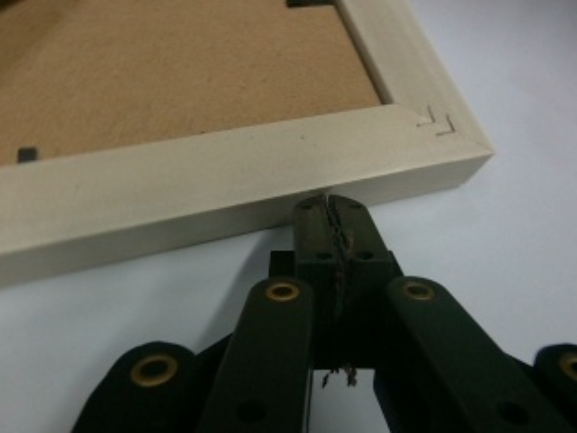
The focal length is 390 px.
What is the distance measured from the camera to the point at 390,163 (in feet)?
0.470

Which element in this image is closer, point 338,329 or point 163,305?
point 338,329

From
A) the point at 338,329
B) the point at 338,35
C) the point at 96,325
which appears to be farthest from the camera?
the point at 338,35

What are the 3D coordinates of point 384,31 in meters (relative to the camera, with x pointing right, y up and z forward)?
(0.045, 0.086, 0.181)

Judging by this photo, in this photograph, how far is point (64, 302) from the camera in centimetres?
12.7

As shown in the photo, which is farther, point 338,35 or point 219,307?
point 338,35

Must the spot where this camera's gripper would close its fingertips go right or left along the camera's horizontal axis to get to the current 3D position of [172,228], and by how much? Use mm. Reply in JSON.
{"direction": "left", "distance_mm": 48}

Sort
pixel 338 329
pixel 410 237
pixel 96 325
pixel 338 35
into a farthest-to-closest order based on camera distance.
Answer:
pixel 338 35 > pixel 410 237 > pixel 96 325 > pixel 338 329

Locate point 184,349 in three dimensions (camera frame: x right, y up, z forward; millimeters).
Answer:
(-17, -21, 63)

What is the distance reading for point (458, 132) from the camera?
0.154 m

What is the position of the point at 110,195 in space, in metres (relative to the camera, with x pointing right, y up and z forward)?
(-0.057, 0.007, 0.125)

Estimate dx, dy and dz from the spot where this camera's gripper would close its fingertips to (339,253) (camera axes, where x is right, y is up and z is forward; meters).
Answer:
(0.001, 0.000, -0.030)

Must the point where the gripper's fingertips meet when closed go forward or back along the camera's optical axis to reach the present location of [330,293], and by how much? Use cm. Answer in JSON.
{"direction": "back", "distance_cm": 3.4}

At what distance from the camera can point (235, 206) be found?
0.129 metres

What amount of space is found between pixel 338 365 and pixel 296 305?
0.021 metres

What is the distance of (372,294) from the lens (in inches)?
3.13

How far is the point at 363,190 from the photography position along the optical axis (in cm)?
14.5

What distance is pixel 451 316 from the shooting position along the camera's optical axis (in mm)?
66

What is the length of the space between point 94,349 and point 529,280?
6.14 inches

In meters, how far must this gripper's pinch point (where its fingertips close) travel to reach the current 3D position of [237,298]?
0.040

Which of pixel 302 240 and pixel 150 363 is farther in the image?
pixel 302 240

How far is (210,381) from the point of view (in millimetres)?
64

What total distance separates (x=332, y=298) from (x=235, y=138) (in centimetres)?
8.1

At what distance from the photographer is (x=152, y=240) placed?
131 mm

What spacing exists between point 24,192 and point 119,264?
3.7 centimetres

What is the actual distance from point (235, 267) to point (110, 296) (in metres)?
0.042

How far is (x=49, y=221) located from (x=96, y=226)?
1.4 centimetres
